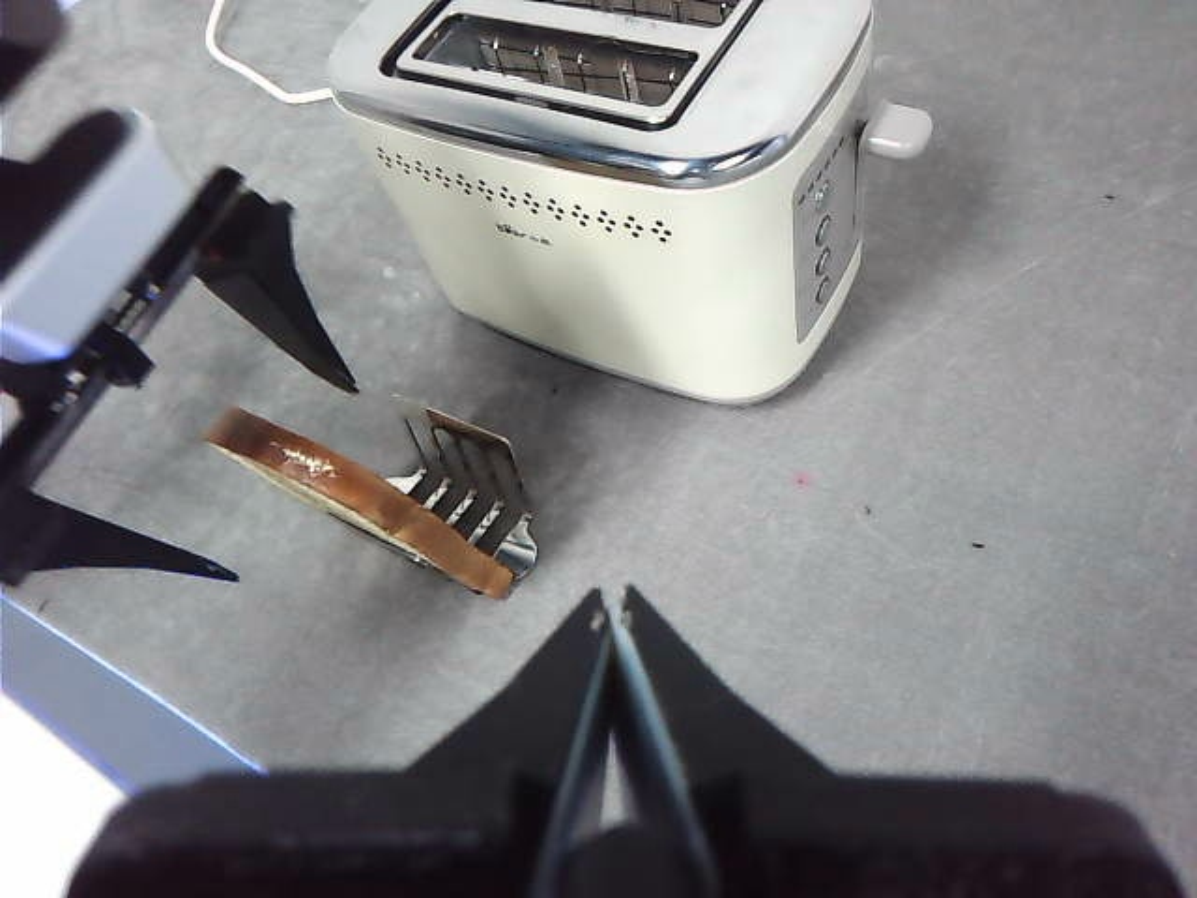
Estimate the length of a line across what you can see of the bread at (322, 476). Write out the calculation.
True span ≈ 16.2 cm
Edges: (217, 420), (514, 579)
Apparent span = sqrt((514 - 217)^2 + (579 - 420)^2) = 337 px
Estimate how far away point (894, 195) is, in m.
0.538
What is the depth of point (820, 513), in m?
0.437
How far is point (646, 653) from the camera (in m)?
0.105
